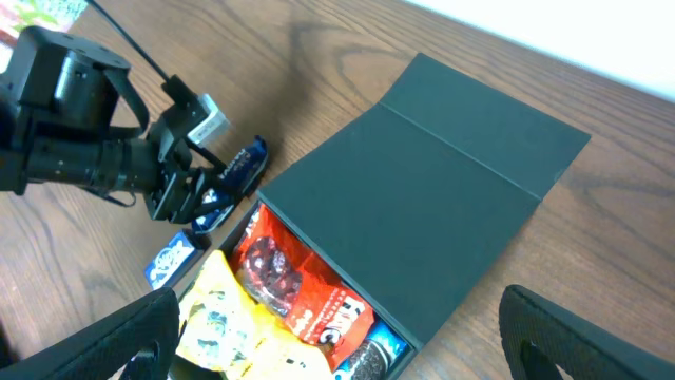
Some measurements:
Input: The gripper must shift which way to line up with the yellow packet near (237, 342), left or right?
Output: Left
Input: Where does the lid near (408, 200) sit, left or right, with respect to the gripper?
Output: Right
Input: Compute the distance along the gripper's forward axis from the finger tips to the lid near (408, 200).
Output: 22.1 centimeters
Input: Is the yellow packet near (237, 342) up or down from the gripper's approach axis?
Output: Down
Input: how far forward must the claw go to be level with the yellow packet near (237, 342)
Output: 15.3 centimeters
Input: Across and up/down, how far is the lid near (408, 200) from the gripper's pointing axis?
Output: Right 6.9 centimeters, down 7.5 centimeters
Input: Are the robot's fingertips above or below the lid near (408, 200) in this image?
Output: Below
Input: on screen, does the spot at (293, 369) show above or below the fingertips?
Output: Below
